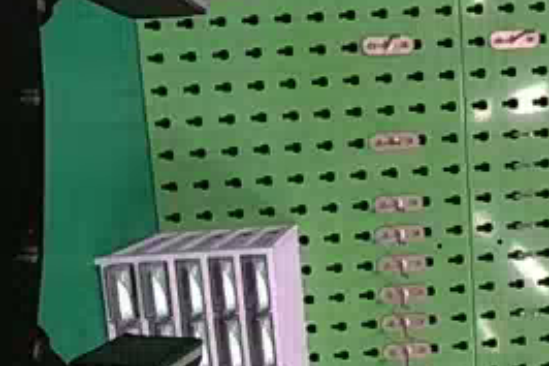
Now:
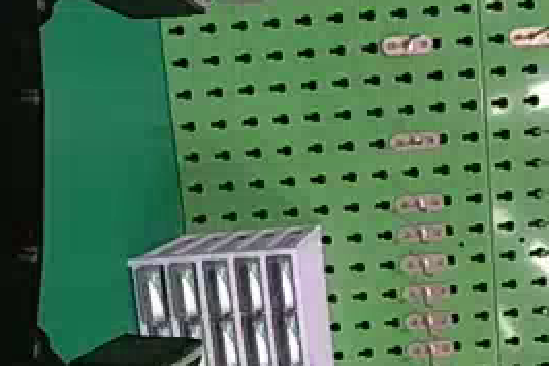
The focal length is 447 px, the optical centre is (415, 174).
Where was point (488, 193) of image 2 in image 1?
[467, 194]
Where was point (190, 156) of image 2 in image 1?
[165, 153]
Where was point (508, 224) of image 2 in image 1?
[486, 226]
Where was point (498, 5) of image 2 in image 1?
[479, 7]
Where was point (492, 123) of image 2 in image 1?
[471, 124]
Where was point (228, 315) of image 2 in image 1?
[199, 315]
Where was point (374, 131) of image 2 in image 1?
[353, 131]
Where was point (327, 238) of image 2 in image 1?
[304, 238]
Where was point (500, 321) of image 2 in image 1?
[477, 323]
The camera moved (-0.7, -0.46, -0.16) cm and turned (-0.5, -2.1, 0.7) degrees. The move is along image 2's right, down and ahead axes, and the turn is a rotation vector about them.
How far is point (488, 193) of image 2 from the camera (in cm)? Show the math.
Match in image 1: (467, 194)
Lens distortion: small
With the camera's turn undone = (467, 194) rotated by (0.5, 2.1, -0.7) degrees = (484, 189)
Shift in x = 484 − 488 = -4 px, too small to triangulate
Depth by eye ≈ 72.5 cm
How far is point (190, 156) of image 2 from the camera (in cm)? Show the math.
Match in image 1: (165, 153)
Lens distortion: small
With the camera's turn undone = (165, 153) rotated by (0.5, 2.1, -0.7) degrees = (186, 152)
Shift in x = 186 − 190 = -4 px, too small to triangulate
Depth by eye ≈ 71.9 cm
